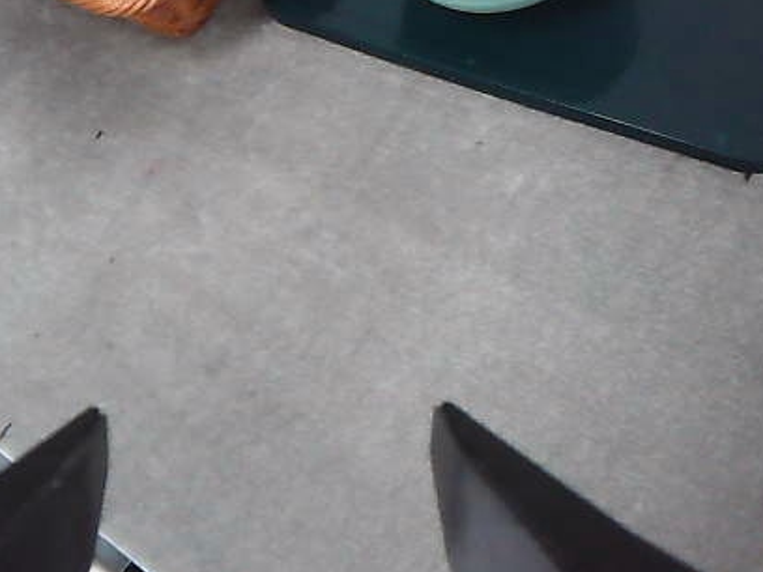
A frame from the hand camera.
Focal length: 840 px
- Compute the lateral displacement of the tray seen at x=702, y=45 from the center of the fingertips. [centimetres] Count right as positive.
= 18.2
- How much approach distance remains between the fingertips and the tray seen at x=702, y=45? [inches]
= 10.0
